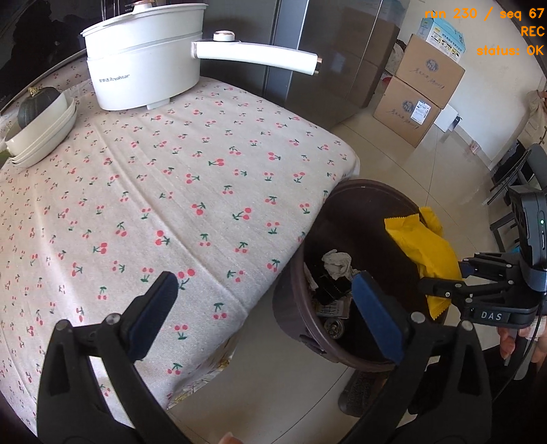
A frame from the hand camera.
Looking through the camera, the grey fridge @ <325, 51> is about 373 mm away.
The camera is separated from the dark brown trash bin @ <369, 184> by 282 mm.
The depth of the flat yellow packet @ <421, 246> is 176 mm.
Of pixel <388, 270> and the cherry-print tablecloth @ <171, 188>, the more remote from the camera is pixel <388, 270>.
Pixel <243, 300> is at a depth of 148 mm.
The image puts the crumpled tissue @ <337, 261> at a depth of 422 mm.
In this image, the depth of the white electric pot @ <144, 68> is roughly 216 mm.
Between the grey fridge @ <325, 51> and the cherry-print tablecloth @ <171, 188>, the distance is 467 mm.
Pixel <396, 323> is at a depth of 63 mm.
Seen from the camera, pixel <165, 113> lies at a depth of 276 mm.
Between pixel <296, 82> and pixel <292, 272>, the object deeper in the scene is pixel <296, 82>.
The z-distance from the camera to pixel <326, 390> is 346 mm.
